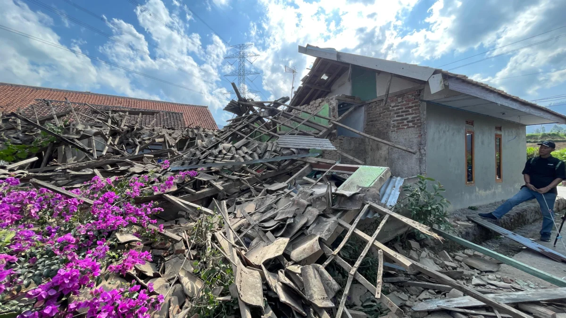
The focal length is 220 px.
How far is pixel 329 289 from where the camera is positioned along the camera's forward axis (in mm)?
2295

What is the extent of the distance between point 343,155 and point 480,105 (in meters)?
3.92

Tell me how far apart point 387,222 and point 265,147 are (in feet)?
11.6

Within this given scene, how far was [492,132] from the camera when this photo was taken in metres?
7.80

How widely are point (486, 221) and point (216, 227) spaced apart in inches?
255

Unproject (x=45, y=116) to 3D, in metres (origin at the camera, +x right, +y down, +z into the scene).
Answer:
(-7.44, -1.33, 6.95)

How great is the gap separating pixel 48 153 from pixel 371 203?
326 inches

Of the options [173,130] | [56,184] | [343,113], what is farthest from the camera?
[173,130]

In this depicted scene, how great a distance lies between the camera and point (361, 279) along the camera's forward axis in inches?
95.0

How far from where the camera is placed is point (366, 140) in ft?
23.6

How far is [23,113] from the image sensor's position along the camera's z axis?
8.09 metres

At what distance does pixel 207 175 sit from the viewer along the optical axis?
5.01 m

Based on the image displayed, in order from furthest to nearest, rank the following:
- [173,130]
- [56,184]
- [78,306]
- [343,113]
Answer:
1. [173,130]
2. [343,113]
3. [56,184]
4. [78,306]

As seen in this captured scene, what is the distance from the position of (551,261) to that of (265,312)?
18.6 ft

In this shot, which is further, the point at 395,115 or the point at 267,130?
the point at 267,130

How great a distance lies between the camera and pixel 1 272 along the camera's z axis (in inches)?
65.9

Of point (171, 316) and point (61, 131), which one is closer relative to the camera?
point (171, 316)

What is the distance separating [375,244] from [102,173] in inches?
220

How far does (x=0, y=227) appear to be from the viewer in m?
2.37

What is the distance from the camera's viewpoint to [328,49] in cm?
721

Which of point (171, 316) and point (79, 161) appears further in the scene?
point (79, 161)

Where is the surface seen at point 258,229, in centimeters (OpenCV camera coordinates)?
(-37, 104, 327)

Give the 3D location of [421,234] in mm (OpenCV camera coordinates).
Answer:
(2534, 1385, 4051)
